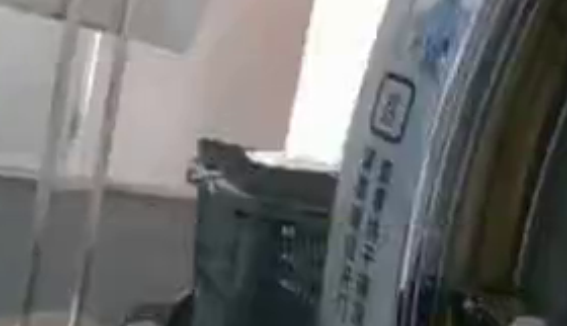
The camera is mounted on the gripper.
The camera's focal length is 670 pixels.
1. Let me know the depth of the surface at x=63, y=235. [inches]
87.6
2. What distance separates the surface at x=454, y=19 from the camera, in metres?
0.230
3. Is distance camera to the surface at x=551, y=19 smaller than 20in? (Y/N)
Y
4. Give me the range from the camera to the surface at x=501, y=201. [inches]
9.3
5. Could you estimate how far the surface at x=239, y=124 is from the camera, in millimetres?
3182
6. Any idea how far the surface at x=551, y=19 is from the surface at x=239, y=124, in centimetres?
297.9
